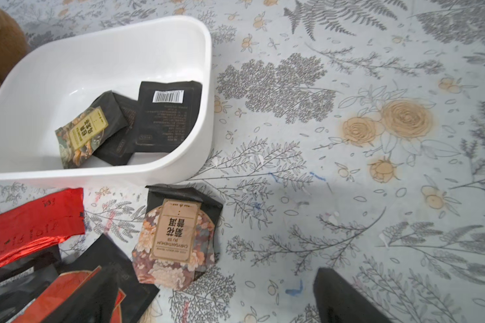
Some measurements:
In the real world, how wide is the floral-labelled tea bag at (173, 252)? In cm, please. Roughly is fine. Maybe 7 centimeters.
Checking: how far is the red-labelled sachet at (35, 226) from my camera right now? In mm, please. Maybe 209 millimeters.
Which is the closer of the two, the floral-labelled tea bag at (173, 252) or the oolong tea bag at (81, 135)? The floral-labelled tea bag is closer to the camera.
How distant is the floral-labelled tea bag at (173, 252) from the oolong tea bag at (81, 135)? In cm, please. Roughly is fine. roughly 18 centimeters
